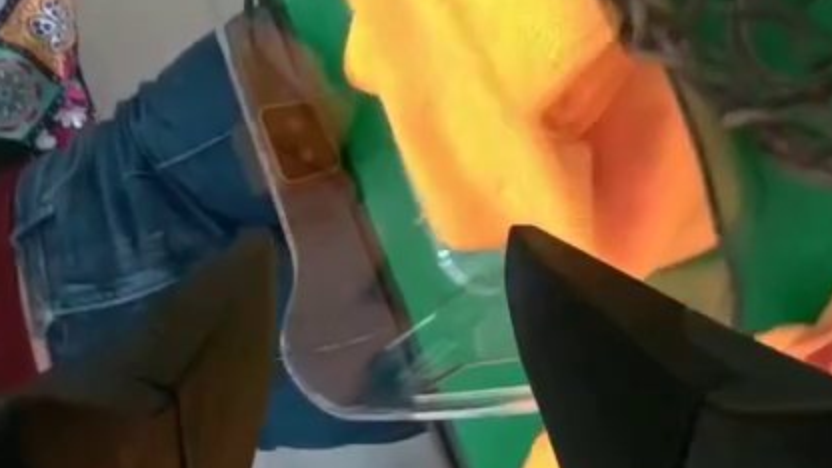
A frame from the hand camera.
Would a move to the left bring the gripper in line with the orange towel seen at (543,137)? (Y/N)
N.
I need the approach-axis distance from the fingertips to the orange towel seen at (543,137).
3.5in in the pointing direction.
